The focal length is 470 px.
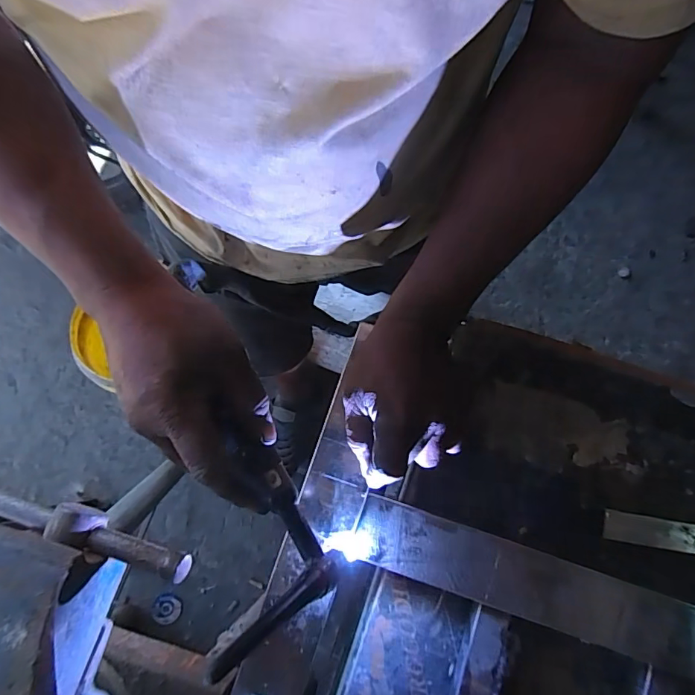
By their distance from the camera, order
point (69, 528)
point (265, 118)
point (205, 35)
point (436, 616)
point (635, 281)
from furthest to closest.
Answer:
1. point (635, 281)
2. point (436, 616)
3. point (69, 528)
4. point (265, 118)
5. point (205, 35)

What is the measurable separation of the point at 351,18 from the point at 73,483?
1.210 m

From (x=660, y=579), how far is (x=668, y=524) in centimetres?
4.7

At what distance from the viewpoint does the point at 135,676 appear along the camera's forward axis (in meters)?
0.370

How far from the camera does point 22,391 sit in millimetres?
1172

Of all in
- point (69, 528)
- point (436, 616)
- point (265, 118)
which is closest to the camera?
point (265, 118)

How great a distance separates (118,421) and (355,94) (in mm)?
1135

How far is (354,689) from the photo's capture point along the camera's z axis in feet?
1.231

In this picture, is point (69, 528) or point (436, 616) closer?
point (69, 528)

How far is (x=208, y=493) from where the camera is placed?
111.7 centimetres

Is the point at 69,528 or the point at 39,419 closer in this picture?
the point at 69,528

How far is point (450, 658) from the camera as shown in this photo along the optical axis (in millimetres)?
373

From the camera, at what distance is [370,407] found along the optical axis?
33.1 cm

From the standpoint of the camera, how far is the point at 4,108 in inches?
10.71

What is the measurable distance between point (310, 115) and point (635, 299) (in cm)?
115.4

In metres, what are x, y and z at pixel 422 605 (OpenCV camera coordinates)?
(0.065, 0.221, 0.386)

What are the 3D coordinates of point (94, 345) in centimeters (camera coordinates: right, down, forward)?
(-48.4, -0.2, 92.3)

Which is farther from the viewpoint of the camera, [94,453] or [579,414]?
[94,453]

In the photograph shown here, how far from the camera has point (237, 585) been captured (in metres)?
1.047

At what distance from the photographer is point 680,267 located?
1.149 metres

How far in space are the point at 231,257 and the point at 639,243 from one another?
1131 millimetres

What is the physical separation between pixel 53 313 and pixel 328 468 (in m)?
1.124

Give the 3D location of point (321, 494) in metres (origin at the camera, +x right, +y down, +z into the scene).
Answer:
(-0.019, 0.117, 0.365)
